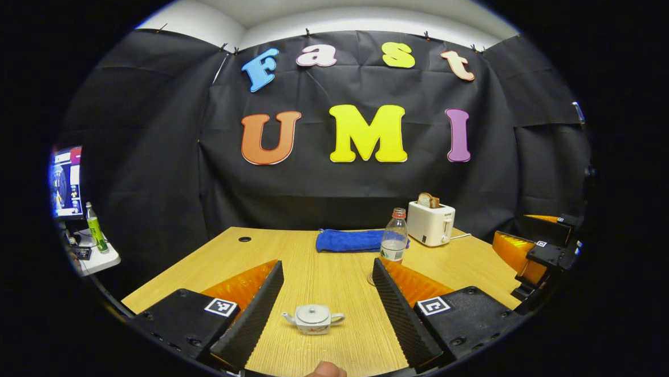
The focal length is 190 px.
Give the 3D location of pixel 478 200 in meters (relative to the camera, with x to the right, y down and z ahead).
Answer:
(0.703, 0.067, 0.683)

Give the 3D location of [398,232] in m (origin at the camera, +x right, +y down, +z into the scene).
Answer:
(0.134, 0.103, 0.352)

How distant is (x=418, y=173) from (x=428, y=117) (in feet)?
1.02

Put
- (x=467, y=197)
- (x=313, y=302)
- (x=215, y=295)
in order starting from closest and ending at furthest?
1. (x=215, y=295)
2. (x=313, y=302)
3. (x=467, y=197)

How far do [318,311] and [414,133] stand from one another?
81.0cm

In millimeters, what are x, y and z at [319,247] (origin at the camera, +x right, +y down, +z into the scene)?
(-49, 225, 587)

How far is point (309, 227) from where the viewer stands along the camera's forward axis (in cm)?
77.9

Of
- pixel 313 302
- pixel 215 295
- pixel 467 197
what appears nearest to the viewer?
pixel 215 295

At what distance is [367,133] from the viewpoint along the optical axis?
74.7 cm

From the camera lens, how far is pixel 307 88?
76.8 centimetres

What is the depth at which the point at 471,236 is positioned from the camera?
0.60 meters

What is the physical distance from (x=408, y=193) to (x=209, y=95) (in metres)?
1.25

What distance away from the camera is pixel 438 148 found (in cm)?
71.5

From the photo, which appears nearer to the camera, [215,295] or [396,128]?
[215,295]

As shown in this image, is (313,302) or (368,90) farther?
(368,90)

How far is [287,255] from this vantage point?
0.54 m

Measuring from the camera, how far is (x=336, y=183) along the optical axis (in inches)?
29.91

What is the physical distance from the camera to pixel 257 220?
79.1 cm

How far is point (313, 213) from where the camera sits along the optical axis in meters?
0.77

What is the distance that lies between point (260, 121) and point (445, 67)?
1.08 m

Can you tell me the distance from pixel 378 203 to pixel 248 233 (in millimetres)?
581

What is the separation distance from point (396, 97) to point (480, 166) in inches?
21.99
